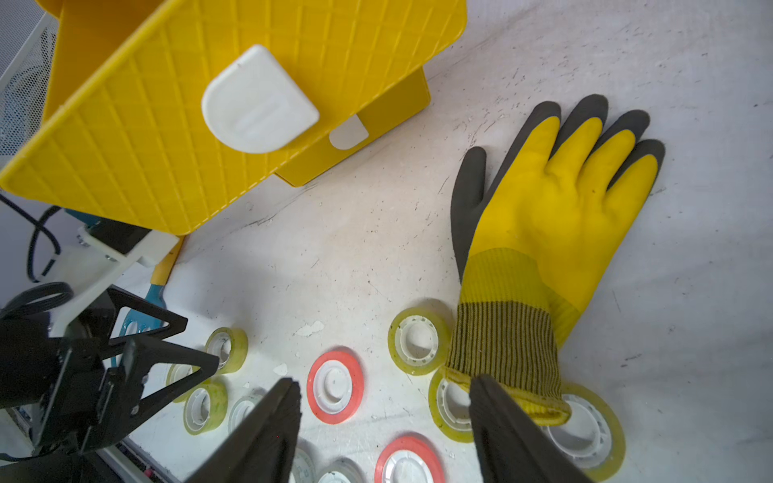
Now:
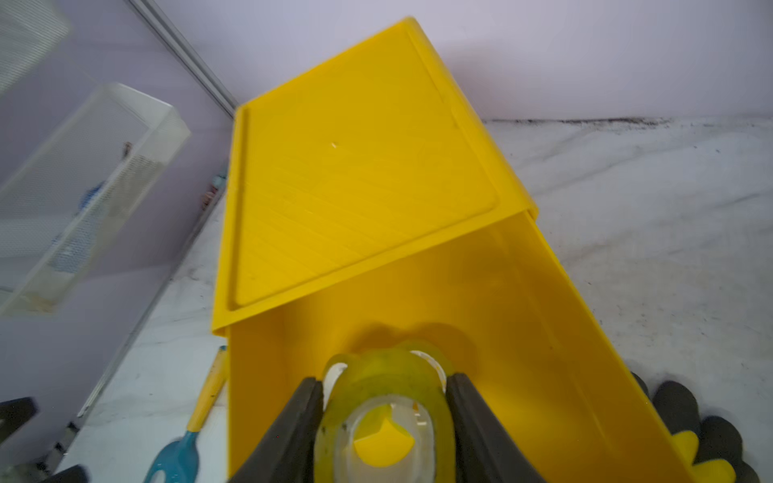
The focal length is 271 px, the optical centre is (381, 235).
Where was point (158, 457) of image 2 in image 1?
[130, 312]
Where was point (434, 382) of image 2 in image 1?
moved
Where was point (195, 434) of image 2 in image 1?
[160, 287]
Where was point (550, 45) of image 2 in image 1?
out of view
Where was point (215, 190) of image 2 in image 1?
hidden
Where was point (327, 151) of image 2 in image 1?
out of view
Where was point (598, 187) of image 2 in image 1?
out of view
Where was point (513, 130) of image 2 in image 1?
out of view
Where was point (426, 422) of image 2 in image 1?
moved
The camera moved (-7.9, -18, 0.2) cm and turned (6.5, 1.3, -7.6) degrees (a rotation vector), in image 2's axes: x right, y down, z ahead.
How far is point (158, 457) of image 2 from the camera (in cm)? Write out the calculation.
Same point in image 1: (130, 312)
Lens distortion: small, but non-square pixels can throw off triangulation
Depth ≈ 35.8 cm
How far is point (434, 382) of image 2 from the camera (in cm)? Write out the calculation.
Same point in image 1: it moved, so can't triangulate
Depth ≈ 8.0 cm
